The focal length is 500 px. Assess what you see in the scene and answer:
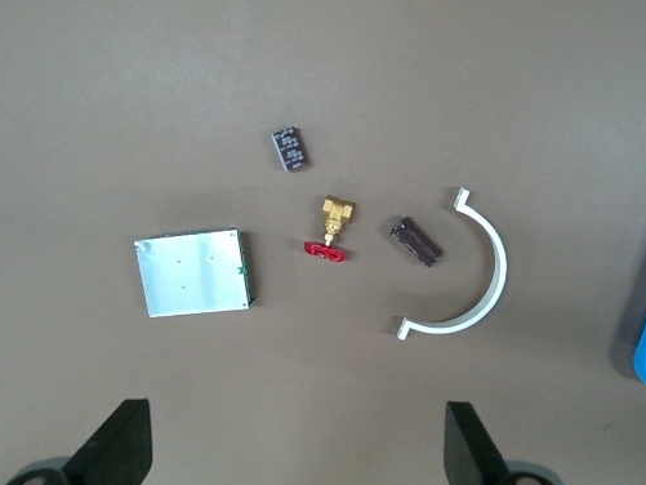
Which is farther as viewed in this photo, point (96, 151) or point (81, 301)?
point (81, 301)

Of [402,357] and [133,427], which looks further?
[402,357]

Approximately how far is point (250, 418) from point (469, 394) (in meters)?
0.295

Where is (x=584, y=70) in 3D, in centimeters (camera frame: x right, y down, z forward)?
(29.8, -19.6, 56.0)

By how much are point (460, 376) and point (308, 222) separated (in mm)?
279

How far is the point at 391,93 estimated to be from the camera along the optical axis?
58.5cm

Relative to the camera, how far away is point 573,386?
63.2 centimetres

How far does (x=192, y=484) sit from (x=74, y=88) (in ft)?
1.823

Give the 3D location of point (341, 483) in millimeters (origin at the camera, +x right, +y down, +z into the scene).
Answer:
(25, 332, 688)

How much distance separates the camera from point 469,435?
0.418ft

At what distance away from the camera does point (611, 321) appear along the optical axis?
0.612 m

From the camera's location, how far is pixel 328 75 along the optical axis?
1.925 feet

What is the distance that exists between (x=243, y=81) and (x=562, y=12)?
0.373 metres

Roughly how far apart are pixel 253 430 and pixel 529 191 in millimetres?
475

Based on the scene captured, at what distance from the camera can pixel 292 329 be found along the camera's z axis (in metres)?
0.652

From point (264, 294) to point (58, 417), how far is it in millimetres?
355

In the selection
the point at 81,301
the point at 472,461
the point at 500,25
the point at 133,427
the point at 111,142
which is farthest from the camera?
the point at 81,301

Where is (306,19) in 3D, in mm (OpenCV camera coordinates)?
(-19, -258, 577)

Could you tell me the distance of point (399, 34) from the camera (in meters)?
0.571

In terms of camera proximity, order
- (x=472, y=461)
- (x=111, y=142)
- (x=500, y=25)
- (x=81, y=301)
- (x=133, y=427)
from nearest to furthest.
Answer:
(x=472, y=461)
(x=133, y=427)
(x=500, y=25)
(x=111, y=142)
(x=81, y=301)

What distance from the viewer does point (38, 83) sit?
2.032 feet

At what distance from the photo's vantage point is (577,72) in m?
0.561

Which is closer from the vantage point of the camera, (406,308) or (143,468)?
(143,468)
